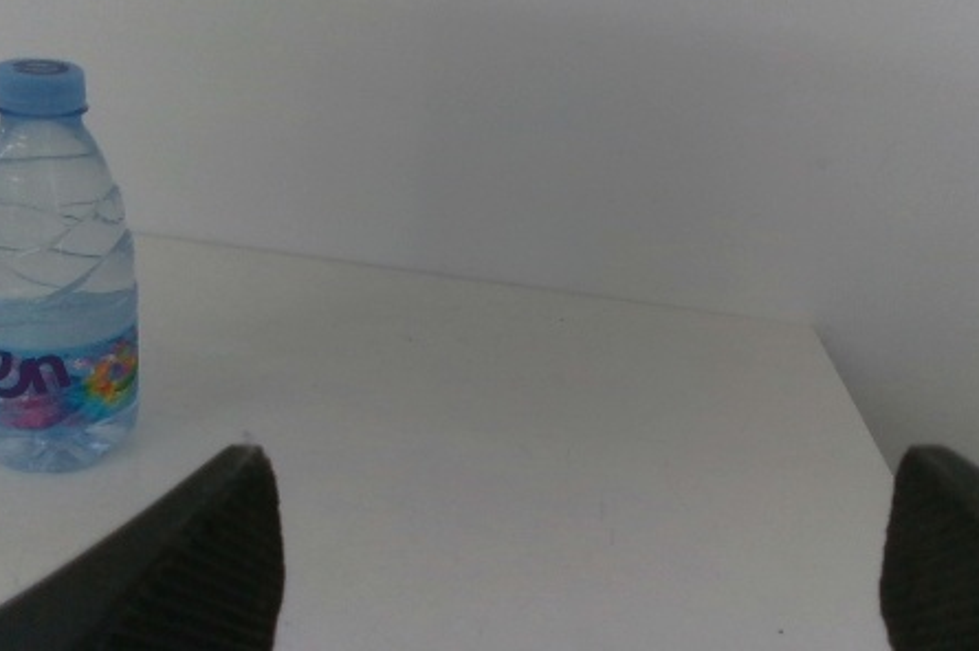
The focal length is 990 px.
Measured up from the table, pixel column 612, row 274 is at 2 centimetres.
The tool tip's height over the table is 20 centimetres.
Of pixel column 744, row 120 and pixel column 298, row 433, pixel column 744, row 120 is higher.
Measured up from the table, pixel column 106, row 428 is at 2 centimetres.
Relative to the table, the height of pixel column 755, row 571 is 0 centimetres.
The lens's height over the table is 27 centimetres.
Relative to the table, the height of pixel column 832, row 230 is 7 centimetres.
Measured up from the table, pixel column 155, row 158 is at 5 centimetres.
